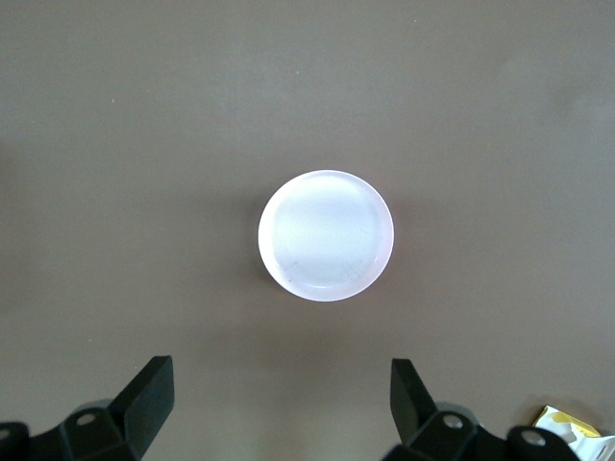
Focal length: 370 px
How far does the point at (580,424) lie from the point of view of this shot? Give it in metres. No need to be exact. About 0.59 m.
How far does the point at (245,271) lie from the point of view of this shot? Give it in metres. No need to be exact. About 0.54 m.
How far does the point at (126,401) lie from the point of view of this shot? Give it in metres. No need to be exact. About 0.12 m.
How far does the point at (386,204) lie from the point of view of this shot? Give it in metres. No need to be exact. About 0.52 m.
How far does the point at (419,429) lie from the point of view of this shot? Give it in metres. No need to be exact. About 0.11 m.
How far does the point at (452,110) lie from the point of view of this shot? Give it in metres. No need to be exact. About 0.49 m.
